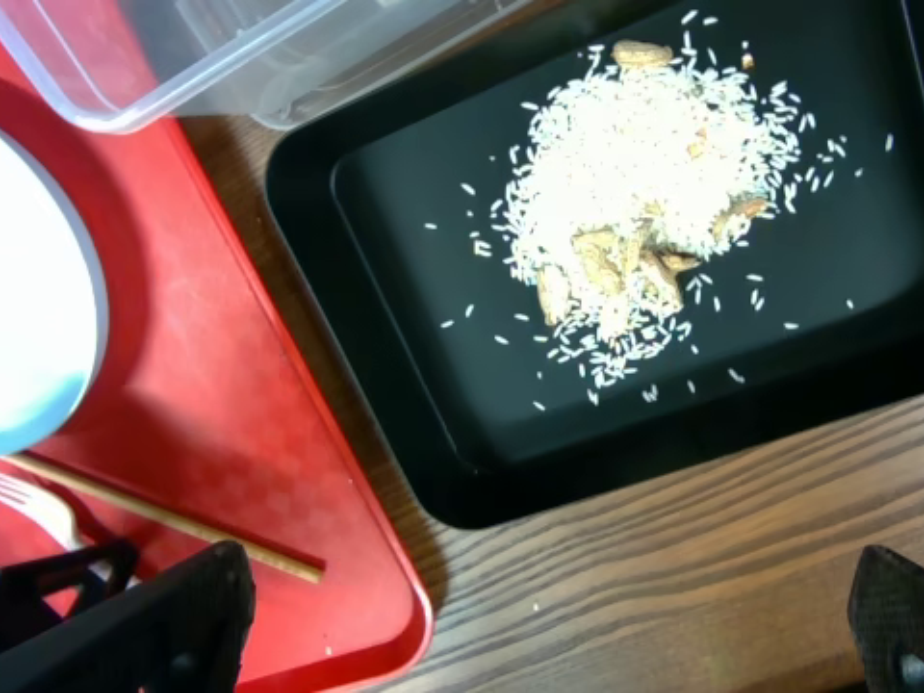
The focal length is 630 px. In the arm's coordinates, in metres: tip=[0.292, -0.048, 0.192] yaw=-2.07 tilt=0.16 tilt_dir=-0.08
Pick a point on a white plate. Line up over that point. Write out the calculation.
White plate: pixel (24, 291)
Where the gripper would land: (581, 302)
Gap right in the picture ≈ -0.276 m
Gap up in the picture ≈ 0.000 m
Picture right, in the arm's axes = (cos(yaw), sin(yaw)) = (cos(-2.07), sin(-2.07)) = (-0.479, -0.878)
Picture up, in the arm's axes = (-sin(yaw), cos(yaw)) = (0.878, -0.479)
Move = gap right × picture right + gap up × picture up = -0.276 × (-0.479, -0.878) + 0.000 × (0.878, -0.479) = (0.132, 0.242) m
Target = tip + move = (0.292, -0.048) + (0.132, 0.242) = (0.424, 0.194) m
Distance to move = √(0.132² + 0.242²) = 0.276 m
Lined up already (within 0.02 m)? 0.276 ≥ 0.02, so no
